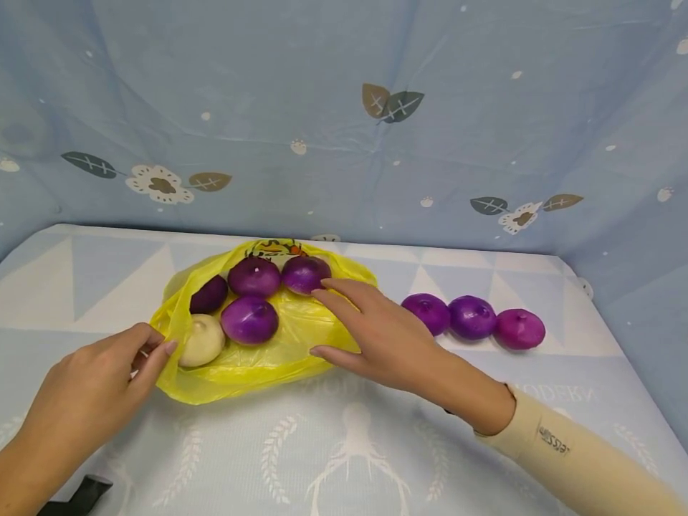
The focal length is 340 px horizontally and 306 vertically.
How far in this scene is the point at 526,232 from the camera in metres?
0.679

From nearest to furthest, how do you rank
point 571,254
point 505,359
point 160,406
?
point 160,406
point 505,359
point 571,254

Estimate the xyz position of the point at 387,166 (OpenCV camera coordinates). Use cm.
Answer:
(6.7, -15.6, 52.1)

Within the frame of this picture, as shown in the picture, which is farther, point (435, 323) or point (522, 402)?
point (435, 323)

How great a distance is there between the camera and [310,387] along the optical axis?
464 millimetres

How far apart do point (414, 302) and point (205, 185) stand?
0.374 metres

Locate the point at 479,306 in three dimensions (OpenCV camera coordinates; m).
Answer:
(0.208, 0.083, 0.524)

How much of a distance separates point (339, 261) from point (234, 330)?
0.578 feet

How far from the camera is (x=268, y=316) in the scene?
46.9cm

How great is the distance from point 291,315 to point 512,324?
35.0 centimetres

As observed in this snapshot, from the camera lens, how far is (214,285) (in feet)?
1.624

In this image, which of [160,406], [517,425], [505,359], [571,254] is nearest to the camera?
[517,425]

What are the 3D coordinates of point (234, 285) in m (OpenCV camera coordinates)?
(-0.167, 0.046, 0.510)

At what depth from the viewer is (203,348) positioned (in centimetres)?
42.9

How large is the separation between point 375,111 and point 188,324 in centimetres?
36.6

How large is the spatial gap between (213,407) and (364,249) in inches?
14.94

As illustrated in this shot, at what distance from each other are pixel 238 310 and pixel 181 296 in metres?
0.090

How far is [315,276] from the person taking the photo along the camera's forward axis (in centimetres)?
52.3

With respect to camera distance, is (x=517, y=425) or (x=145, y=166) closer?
(x=517, y=425)

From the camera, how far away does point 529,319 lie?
0.530 meters

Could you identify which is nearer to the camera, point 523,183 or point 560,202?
point 523,183

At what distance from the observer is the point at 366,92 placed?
1.333 feet

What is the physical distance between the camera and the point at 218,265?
40.7 centimetres
